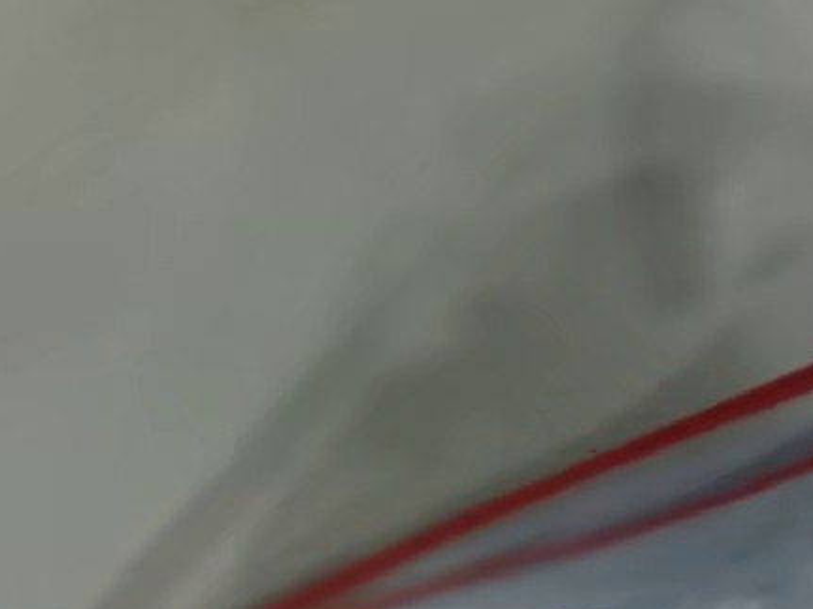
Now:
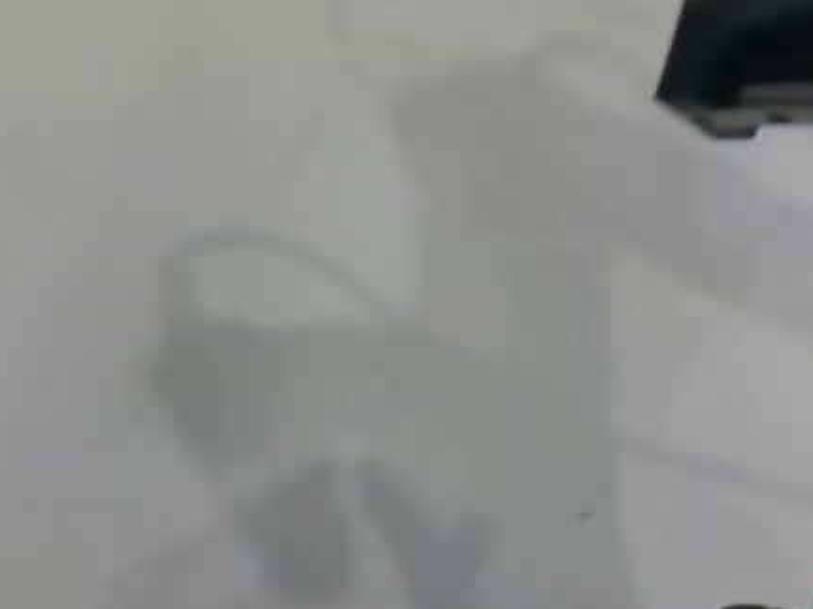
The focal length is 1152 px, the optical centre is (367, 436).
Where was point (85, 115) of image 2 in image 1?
out of view
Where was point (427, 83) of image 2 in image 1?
out of view
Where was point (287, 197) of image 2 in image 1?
out of view
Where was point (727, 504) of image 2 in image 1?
out of view
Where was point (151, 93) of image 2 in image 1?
out of view
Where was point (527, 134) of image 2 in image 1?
out of view
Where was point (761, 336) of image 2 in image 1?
out of view
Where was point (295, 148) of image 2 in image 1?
out of view
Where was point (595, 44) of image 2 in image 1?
out of view
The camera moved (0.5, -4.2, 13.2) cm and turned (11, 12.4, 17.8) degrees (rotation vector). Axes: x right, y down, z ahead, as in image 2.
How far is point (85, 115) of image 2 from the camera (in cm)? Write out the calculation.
In image 1: out of view, so can't triangulate
Estimated depth: about 31.7 cm
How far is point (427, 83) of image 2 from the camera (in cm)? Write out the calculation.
In image 1: out of view, so can't triangulate
Estimated depth: about 36.2 cm
